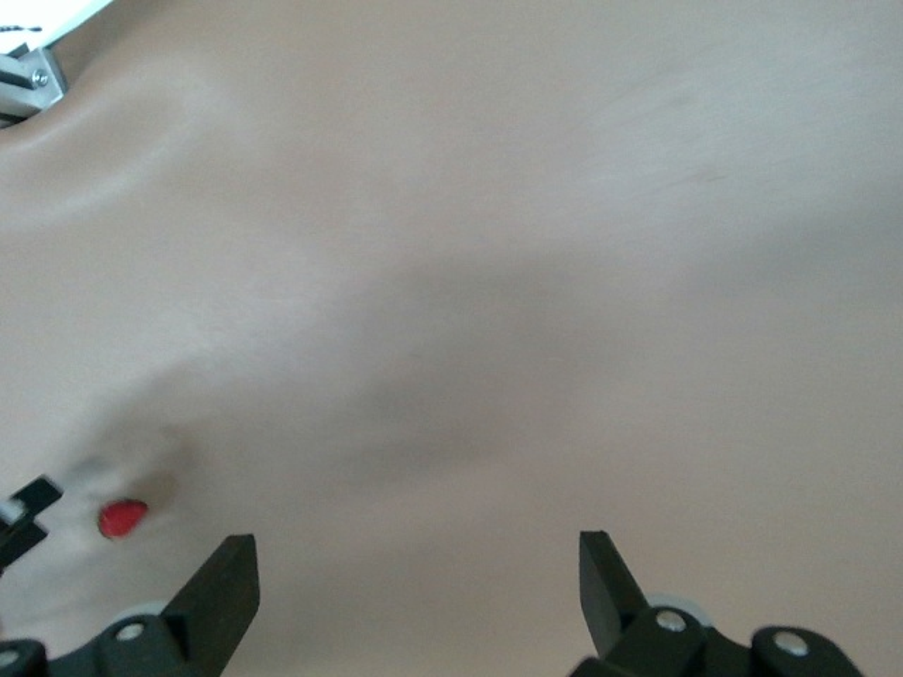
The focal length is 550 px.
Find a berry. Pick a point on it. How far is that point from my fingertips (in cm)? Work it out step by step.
Where the fingertips would meet: pixel (419, 539), depth ≈ 16.4 cm
Berry: pixel (123, 516), depth ≈ 47.8 cm
Ahead = object depth − fingertip depth = 47.8 − 16.4 = 31.4 cm
Right of the fingertips ≈ -28.2 cm
Down from the fingertips ≈ 9.6 cm
Straight-line distance = √(ahead² + right² + down²) = √(31.4² + (-28.2)² + 9.6²) = 43.3 cm
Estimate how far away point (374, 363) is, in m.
0.422
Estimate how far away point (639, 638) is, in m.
0.099
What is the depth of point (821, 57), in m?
0.329
